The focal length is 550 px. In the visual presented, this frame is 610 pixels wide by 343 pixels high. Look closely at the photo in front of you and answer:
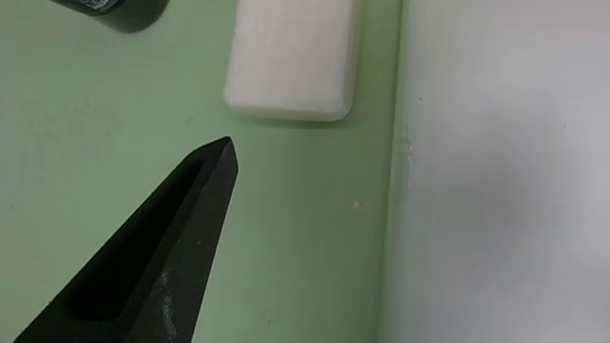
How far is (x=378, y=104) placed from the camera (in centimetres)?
27.3

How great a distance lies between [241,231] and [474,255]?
11.7 centimetres

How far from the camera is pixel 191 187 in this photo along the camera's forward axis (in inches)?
4.37

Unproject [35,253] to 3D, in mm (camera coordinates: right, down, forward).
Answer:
(-143, 45, 320)

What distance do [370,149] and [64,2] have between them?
0.541 ft

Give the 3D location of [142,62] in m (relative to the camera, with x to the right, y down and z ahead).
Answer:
(-0.089, -0.061, 0.327)

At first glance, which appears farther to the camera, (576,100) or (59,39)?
(59,39)

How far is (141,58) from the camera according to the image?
32.7cm

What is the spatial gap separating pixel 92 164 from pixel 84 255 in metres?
0.050

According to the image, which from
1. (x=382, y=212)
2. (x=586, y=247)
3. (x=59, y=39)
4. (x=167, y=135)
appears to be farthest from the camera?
(x=59, y=39)

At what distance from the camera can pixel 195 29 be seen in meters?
0.320

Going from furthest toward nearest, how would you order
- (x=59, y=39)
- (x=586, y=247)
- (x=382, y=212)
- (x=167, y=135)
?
1. (x=59, y=39)
2. (x=167, y=135)
3. (x=382, y=212)
4. (x=586, y=247)

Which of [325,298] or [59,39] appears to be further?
[59,39]

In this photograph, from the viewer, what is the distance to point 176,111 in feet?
1.022

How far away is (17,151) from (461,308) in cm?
26.4

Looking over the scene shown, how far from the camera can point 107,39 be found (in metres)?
0.339

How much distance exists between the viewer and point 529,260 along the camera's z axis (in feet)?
0.763

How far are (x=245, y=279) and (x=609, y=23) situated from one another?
0.217m

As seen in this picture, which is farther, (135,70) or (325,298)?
(135,70)

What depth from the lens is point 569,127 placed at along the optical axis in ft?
0.784

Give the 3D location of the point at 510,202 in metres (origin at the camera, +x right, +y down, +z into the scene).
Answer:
(0.095, 0.014, 0.241)

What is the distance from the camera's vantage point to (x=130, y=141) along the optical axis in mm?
317

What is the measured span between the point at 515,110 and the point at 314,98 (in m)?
0.095
